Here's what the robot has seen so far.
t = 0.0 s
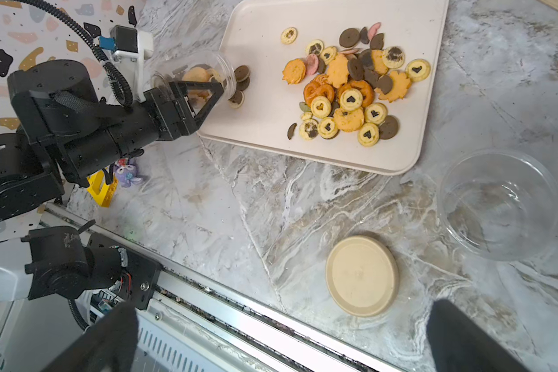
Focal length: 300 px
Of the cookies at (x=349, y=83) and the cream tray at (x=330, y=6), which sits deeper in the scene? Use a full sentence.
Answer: Given the cookies at (x=349, y=83) and the cream tray at (x=330, y=6), the farther one from the lens is the cream tray.
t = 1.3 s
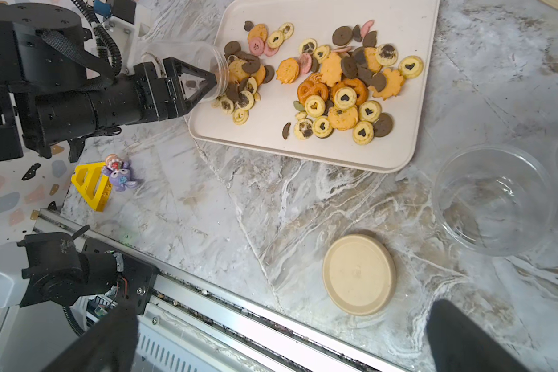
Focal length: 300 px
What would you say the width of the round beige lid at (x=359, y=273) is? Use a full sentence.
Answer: The span of the round beige lid at (x=359, y=273) from edge to edge is 8.4 cm.
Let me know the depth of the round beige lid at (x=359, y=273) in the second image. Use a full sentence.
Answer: The distance from the camera to the round beige lid at (x=359, y=273) in the second image is 34.1 cm.
